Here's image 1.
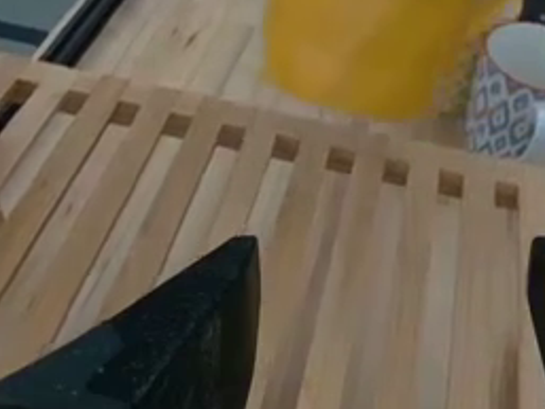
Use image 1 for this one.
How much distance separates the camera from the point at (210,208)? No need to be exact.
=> Approx. 31 cm
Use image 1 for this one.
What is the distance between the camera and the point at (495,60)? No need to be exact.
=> Approx. 49 cm
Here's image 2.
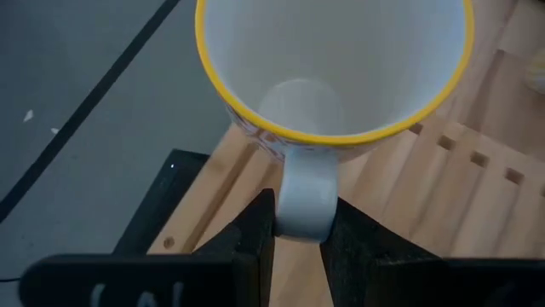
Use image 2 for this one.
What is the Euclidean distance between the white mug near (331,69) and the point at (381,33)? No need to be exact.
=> Approx. 3 cm
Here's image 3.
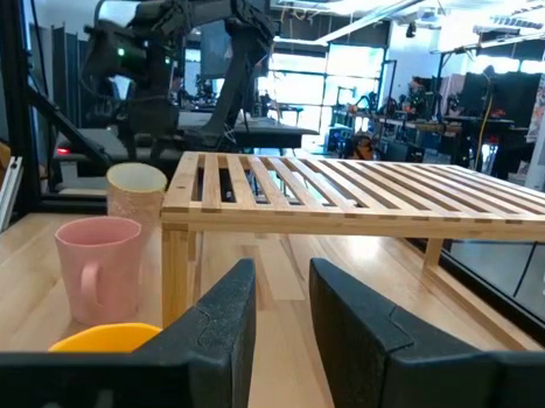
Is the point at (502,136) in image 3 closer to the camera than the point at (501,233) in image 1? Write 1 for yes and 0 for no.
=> 0
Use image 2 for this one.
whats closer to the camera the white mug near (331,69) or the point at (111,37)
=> The white mug near (331,69)
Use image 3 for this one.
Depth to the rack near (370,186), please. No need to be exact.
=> Approx. 39 cm
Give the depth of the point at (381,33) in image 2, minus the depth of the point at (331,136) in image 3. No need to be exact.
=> -521 cm
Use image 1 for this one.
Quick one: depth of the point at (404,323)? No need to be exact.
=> Approx. 27 cm
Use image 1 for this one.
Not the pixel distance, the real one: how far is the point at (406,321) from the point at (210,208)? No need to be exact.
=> Approx. 10 cm
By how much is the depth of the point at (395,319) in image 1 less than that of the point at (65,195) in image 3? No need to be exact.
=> 49 cm
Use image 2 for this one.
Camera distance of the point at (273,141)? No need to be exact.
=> Approx. 8 cm
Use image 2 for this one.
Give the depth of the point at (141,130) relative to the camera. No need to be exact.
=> Approx. 129 cm
